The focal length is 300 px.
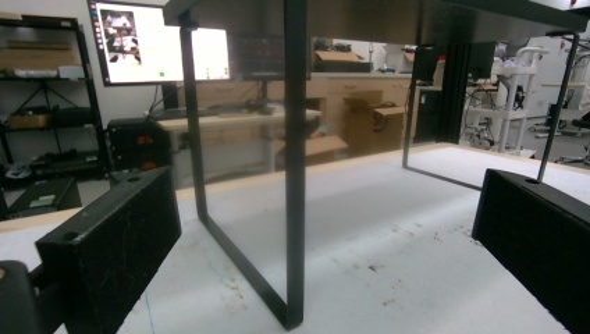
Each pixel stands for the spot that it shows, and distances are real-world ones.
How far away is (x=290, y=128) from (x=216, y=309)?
141 millimetres

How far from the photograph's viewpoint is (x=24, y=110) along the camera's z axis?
2353mm

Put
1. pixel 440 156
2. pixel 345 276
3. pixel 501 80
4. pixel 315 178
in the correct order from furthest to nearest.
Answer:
pixel 501 80 → pixel 440 156 → pixel 315 178 → pixel 345 276

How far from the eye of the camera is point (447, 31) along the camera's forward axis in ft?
1.042

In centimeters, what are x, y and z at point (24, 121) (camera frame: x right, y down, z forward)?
(-198.8, -33.5, 220.1)

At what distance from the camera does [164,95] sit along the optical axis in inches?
62.88

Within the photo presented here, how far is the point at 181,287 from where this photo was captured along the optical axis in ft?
0.753

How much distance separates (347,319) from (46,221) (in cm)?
34.1

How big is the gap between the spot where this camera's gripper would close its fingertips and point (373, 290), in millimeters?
153

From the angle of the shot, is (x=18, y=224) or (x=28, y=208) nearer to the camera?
(x=18, y=224)

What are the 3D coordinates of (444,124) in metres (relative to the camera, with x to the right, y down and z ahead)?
(0.757, -0.215, 1.516)

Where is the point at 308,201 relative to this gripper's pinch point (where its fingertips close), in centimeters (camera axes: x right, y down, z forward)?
(0.7, 3.7, 27.6)

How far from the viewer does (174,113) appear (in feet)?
4.648

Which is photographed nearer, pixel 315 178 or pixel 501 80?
pixel 315 178

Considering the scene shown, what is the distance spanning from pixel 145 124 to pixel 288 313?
2.422 metres

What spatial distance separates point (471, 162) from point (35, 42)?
2.950 meters

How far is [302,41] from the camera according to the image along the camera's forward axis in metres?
0.142

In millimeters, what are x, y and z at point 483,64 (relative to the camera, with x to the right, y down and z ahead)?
(1342, -728, 2124)

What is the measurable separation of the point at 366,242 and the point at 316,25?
0.213m

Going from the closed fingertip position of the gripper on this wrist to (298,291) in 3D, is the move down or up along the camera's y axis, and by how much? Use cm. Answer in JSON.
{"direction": "down", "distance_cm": 6.9}

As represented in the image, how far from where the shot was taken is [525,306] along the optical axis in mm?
212

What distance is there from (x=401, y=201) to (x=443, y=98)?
1.323 m

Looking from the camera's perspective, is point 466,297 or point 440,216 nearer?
point 466,297

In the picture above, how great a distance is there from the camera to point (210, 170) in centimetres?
33.6

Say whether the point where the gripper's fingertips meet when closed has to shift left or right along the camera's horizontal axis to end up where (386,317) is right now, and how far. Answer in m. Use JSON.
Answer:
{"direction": "right", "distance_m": 0.051}

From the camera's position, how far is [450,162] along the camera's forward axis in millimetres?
564

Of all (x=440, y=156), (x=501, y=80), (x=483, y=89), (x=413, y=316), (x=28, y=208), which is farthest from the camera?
(x=501, y=80)
